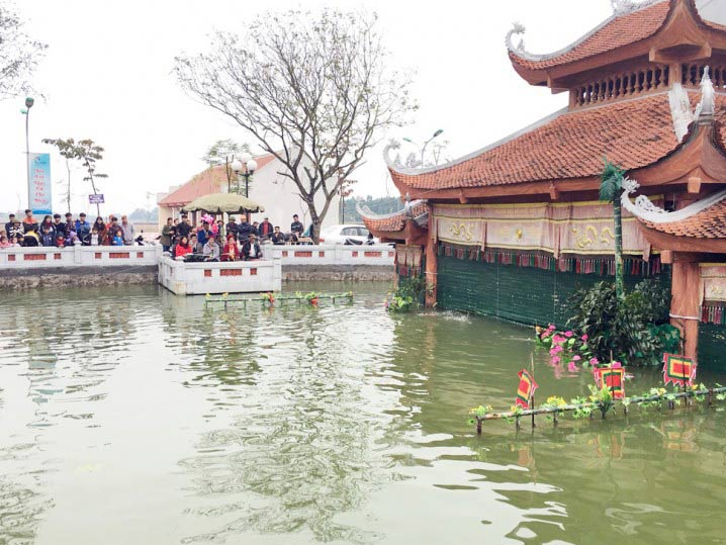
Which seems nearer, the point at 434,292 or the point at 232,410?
the point at 232,410

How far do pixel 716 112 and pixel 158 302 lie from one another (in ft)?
47.3

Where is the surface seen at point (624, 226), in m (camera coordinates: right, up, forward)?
(4.25, 0.74, 11.58)

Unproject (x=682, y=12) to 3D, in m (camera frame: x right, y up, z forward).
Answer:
(5.34, 4.35, 11.88)

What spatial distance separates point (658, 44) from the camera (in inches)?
496

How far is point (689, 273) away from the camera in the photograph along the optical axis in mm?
10106

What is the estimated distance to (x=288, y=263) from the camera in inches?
1064

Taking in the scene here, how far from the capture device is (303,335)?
47.4 ft

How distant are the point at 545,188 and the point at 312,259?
50.3 feet

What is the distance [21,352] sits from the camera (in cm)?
1278

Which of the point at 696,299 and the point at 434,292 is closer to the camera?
the point at 696,299

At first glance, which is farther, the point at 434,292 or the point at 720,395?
the point at 434,292

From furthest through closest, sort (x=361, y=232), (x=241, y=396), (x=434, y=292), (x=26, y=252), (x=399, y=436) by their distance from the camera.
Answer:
(x=361, y=232) > (x=26, y=252) > (x=434, y=292) > (x=241, y=396) > (x=399, y=436)

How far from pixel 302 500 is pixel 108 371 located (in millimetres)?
6135

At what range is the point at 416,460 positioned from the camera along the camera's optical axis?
23.3 feet

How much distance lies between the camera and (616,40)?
47.5 ft

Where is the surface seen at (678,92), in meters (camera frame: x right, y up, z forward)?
(5.23, 2.98, 11.74)

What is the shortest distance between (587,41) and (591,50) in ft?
4.12

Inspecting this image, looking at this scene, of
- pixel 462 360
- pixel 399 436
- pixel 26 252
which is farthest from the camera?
pixel 26 252

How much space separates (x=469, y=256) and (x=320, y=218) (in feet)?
53.3

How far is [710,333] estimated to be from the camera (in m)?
10.2

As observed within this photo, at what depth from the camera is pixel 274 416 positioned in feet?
28.6

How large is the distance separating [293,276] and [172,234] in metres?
4.67
